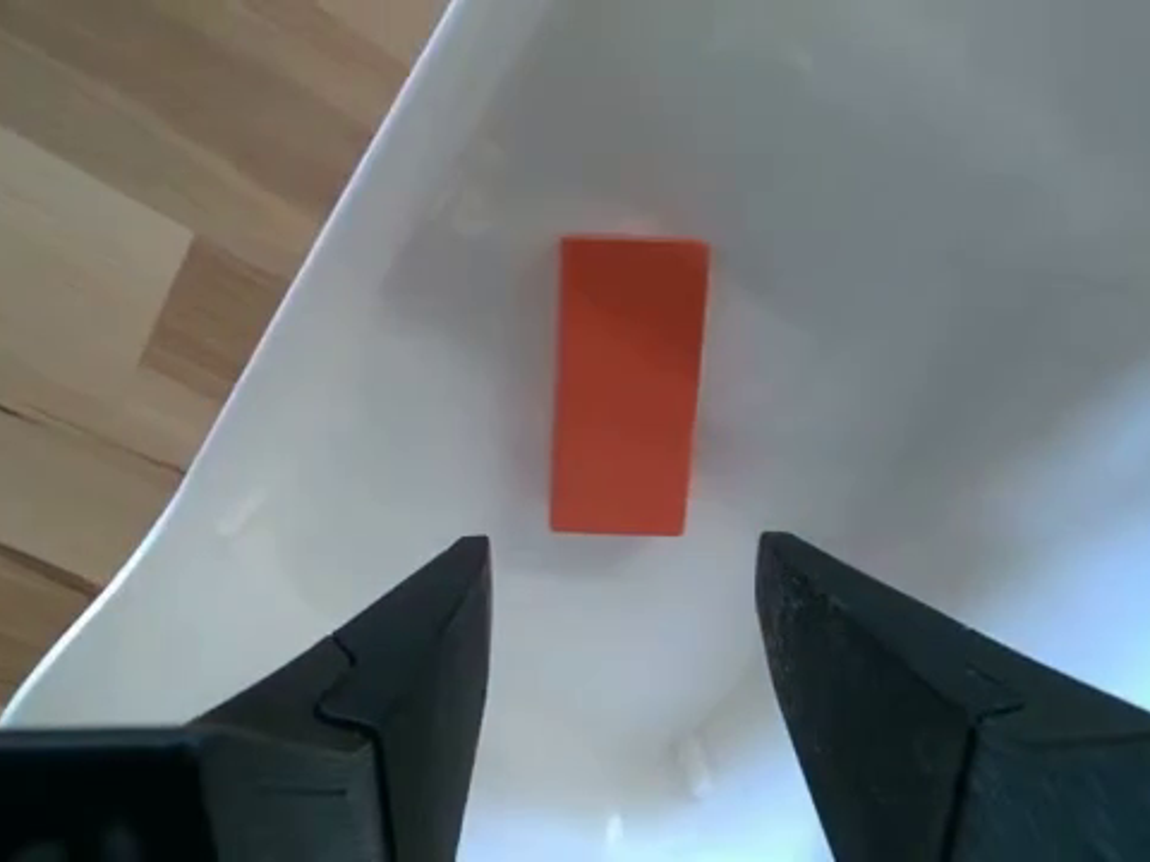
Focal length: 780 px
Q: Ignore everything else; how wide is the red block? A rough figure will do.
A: 3 cm
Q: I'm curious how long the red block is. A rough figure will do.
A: 6 cm
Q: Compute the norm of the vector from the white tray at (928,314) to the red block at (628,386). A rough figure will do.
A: 7 cm
